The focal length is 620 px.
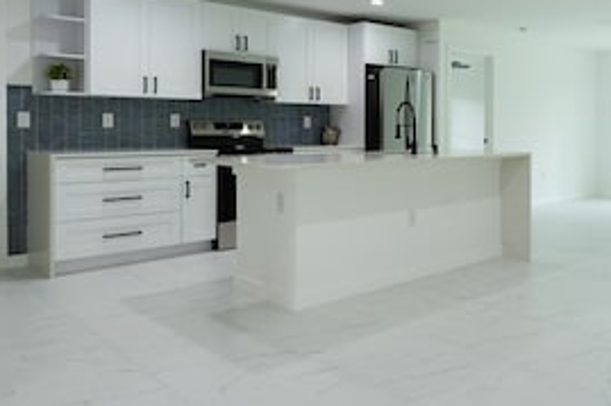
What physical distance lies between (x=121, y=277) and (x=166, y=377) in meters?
2.19

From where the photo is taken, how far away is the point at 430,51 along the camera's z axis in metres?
7.10

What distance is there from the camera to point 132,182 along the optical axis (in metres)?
5.49

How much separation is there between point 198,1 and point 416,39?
8.57 feet

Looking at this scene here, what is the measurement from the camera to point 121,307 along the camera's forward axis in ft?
14.2

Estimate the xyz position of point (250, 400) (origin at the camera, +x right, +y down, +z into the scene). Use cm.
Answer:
(-18, 78, 277)

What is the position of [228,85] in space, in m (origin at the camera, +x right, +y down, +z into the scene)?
(-0.66, -1.13, 6.08)

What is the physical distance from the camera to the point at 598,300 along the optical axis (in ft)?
12.3

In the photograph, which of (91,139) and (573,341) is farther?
(91,139)

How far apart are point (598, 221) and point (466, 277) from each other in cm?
339

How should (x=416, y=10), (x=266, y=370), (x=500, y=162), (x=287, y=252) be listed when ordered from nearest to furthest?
(x=266, y=370) < (x=287, y=252) < (x=500, y=162) < (x=416, y=10)

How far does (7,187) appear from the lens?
5606 mm

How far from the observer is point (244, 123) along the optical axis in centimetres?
646

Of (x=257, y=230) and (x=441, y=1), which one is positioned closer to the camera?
(x=257, y=230)

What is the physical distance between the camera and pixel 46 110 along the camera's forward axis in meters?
5.72

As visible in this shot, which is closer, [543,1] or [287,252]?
[287,252]

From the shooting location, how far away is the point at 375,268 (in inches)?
171

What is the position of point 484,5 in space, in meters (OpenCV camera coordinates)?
(1.85, -2.06, 6.06)

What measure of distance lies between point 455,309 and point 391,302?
426 mm

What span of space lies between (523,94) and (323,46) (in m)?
3.26

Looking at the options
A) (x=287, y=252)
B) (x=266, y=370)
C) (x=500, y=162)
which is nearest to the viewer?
(x=266, y=370)

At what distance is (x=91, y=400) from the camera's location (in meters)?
2.94

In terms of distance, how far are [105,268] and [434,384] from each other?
3.42 metres
